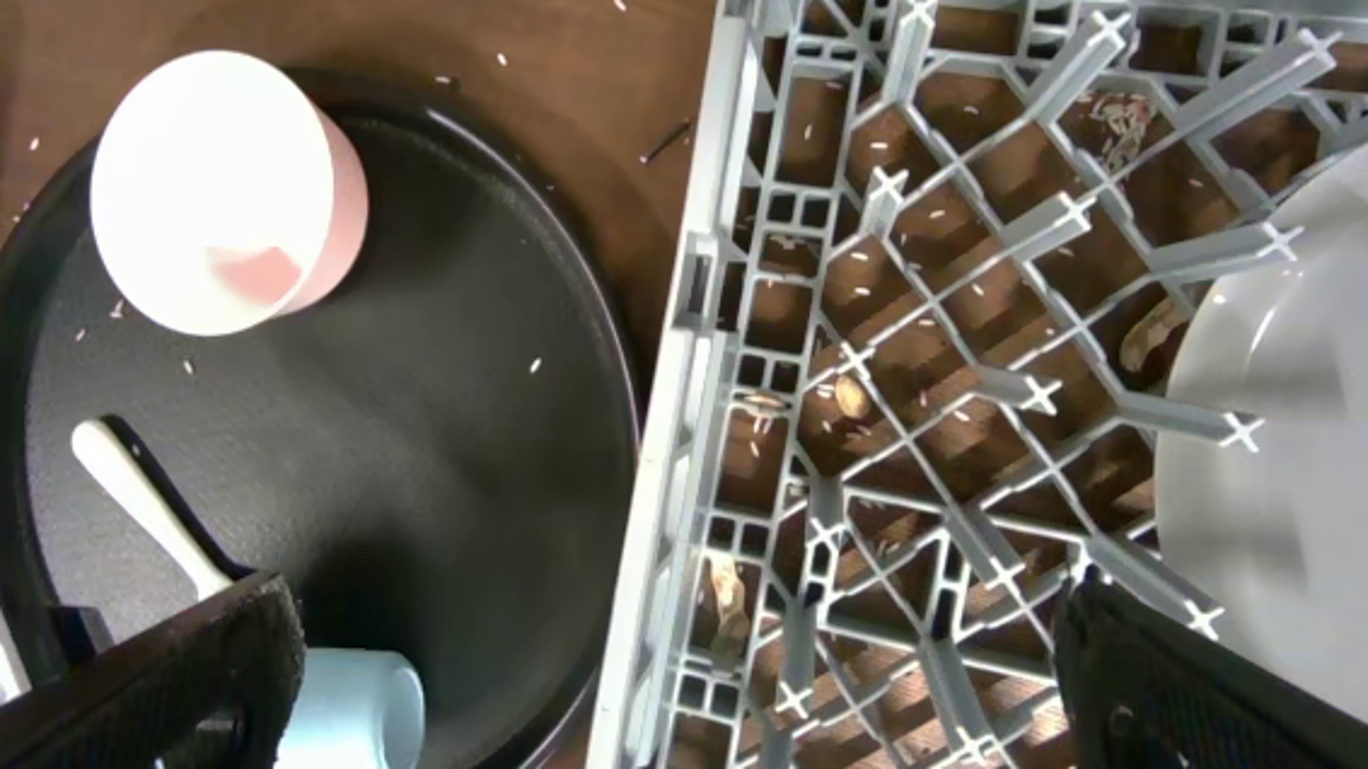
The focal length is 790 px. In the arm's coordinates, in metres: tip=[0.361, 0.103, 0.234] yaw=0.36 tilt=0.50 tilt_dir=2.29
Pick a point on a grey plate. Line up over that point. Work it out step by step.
Grey plate: at (1318, 431)
Spot straight below the gripper: (775, 439)
Error right in the image ≈ 0.169 m
Error up in the image ≈ 0.011 m
Image right, in the arm's axes = (cos(yaw), sin(yaw)) = (cos(0.36), sin(0.36)) = (0.936, 0.352)
Image up, in the arm's axes = (-sin(yaw), cos(yaw)) = (-0.352, 0.936)
Move = error right × image right + error up × image up = 0.169 × (0.936, 0.352) + 0.011 × (-0.352, 0.936) = (0.154, 0.070) m
New position = tip + move = (0.361, 0.103) + (0.154, 0.070) = (0.515, 0.173) m
Distance to move = √(0.154² + 0.070²) = 0.169 m
Lined up already (within 0.02 m)? 0.169 ≥ 0.02, so no
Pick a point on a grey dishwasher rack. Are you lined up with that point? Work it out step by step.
Grey dishwasher rack: at (992, 262)
Spot straight below the gripper: (775, 439)
Error right in the image ≈ 0.080 m
Error up in the image ≈ 0.069 m
Image right, in the arm's axes = (cos(yaw), sin(yaw)) = (cos(0.36), sin(0.36)) = (0.936, 0.352)
Image up, in the arm's axes = (-sin(yaw), cos(yaw)) = (-0.352, 0.936)
Move = error right × image right + error up × image up = 0.080 × (0.936, 0.352) + 0.069 × (-0.352, 0.936) = (0.051, 0.093) m
New position = tip + move = (0.361, 0.103) + (0.051, 0.093) = (0.412, 0.196) m
Distance to move = √(0.051² + 0.093²) = 0.106 m
Lined up (within 0.02 m)? 0.106 ≥ 0.02, so no
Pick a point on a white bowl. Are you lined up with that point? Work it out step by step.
White bowl: at (216, 187)
Spot straight below the gripper: (775, 439)
Error right in the image ≈ -0.262 m
Error up in the image ≈ 0.111 m
Image right, in the arm's axes = (cos(yaw), sin(yaw)) = (cos(0.36), sin(0.36)) = (0.936, 0.352)
Image up, in the arm's axes = (-sin(yaw), cos(yaw)) = (-0.352, 0.936)
Move = error right × image right + error up × image up = -0.262 × (0.936, 0.352) + 0.111 × (-0.352, 0.936) = (-0.284, 0.012) m
New position = tip + move = (0.361, 0.103) + (-0.284, 0.012) = (0.077, 0.115) m
Distance to move = √((-0.284)² + 0.012²) = 0.284 m
Lined up (within 0.02 m)? 0.284 ≥ 0.02, so no
